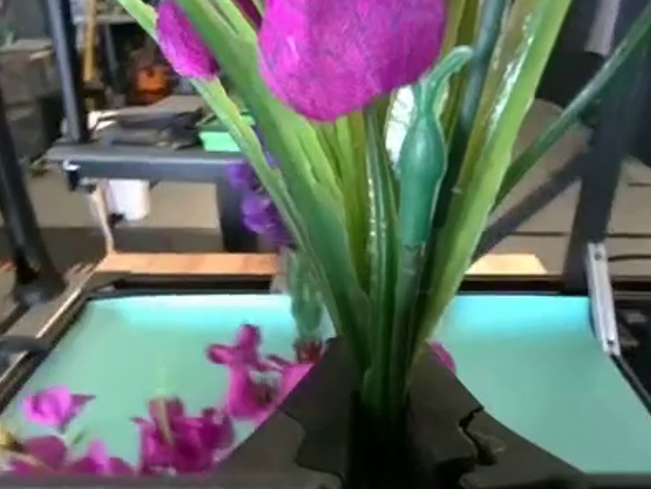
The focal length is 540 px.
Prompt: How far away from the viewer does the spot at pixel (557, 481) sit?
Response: 1.5 inches

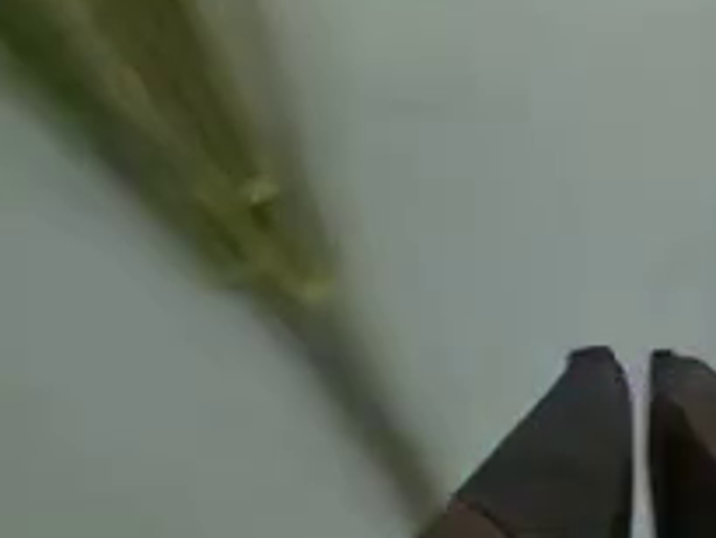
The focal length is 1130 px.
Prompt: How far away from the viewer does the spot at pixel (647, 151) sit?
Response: 8.6 inches

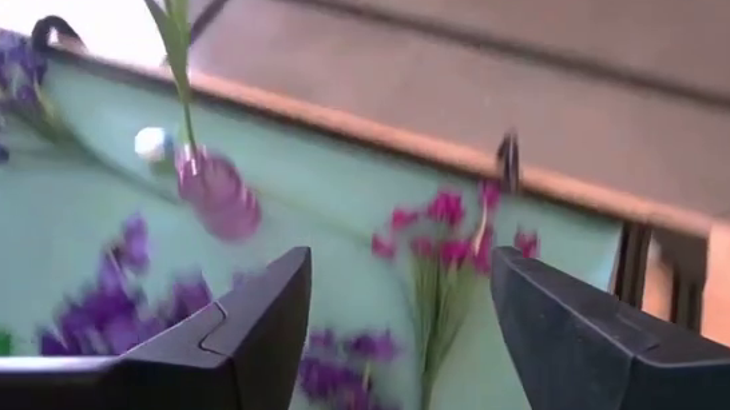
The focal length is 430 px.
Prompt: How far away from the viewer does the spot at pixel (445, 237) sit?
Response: 19.0 inches

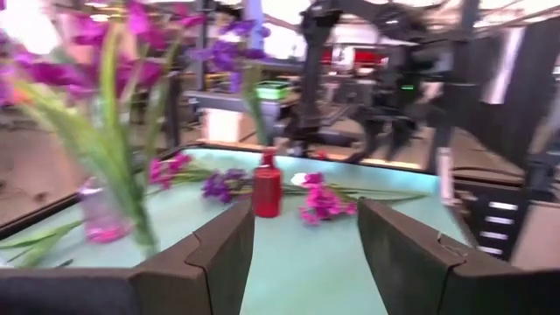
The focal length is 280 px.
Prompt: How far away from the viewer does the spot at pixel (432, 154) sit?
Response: 28.3 inches

